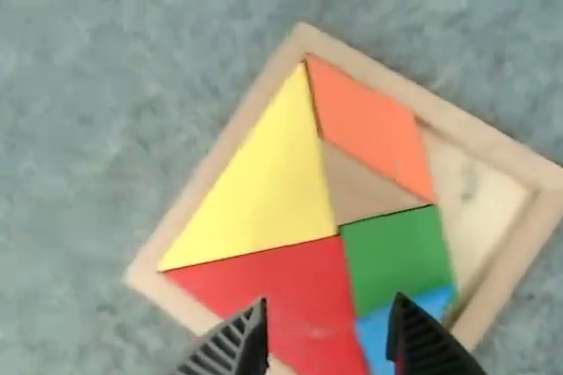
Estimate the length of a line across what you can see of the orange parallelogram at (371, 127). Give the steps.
True size: about 2.5 cm
Edges: (353, 157), (391, 98)
Apparent size = sqrt((391 - 353)^2 + (157 - 98)^2) = 70 px
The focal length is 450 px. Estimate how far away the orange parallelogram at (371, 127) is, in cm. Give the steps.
Distance = focal length * true size / apparent size = 450 * 2.5 / 70 = 16.1 cm
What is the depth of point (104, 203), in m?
0.177
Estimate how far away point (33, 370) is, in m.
0.175
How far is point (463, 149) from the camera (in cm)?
16.2
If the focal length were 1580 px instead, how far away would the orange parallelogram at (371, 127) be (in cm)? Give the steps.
Distance = focal length * true size / apparent size = 1580 * 2.5 / 70 = 56.4 cm
